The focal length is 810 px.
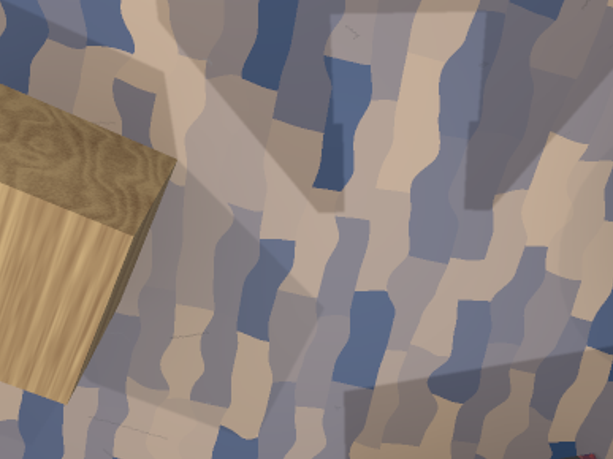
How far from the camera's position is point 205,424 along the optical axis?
0.210 m

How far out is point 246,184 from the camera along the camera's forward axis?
182 mm

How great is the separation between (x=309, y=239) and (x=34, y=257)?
6.3 cm

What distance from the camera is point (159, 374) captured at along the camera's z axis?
20.5 centimetres

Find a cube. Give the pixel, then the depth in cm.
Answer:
(11,239), 14.6 cm

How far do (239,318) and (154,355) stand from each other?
0.94 inches

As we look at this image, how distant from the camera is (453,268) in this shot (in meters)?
0.188

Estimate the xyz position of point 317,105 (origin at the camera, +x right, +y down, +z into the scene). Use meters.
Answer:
(0.002, -0.027, 0.174)

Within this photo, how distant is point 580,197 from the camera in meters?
0.179

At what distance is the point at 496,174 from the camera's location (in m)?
0.178

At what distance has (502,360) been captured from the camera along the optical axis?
7.80 inches

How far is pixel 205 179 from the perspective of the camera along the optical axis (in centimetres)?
18.2

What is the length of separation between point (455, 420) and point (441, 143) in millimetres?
75

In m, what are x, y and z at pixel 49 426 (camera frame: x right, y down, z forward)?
(-0.066, 0.051, 0.213)
